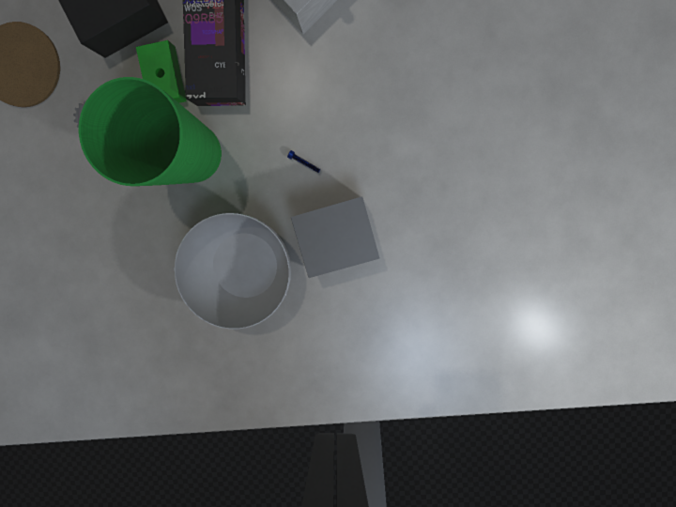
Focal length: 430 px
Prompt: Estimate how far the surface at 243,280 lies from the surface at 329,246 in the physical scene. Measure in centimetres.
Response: 12 centimetres.

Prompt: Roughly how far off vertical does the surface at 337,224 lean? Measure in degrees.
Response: 90°.

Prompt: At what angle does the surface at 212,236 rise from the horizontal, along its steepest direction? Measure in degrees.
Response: 54°.

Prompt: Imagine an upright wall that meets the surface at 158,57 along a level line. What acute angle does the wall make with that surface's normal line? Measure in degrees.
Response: 0°.

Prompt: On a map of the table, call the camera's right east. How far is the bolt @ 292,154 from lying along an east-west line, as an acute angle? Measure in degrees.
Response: 30°.

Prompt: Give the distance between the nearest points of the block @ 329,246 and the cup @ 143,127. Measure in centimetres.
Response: 10 centimetres.

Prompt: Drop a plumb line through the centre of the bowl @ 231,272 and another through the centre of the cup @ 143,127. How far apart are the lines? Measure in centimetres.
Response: 14 centimetres.

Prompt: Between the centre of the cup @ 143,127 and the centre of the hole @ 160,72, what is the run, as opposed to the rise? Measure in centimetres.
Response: 9 centimetres.

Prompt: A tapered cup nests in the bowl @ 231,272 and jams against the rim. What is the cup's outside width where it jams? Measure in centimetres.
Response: 12 centimetres.

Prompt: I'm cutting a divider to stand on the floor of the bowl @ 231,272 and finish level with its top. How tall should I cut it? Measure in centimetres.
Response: 5 centimetres.

